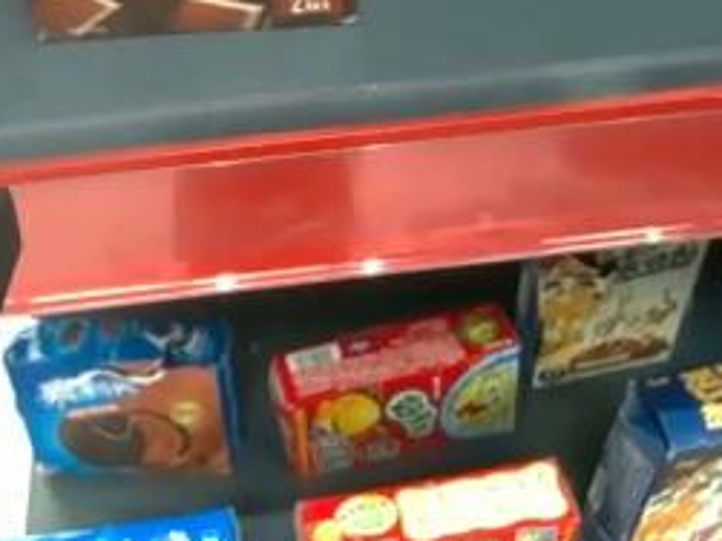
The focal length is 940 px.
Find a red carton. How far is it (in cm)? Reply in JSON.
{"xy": [407, 387], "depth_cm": 60.6}
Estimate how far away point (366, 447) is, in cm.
64.5
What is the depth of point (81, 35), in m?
0.285
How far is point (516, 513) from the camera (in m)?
0.545
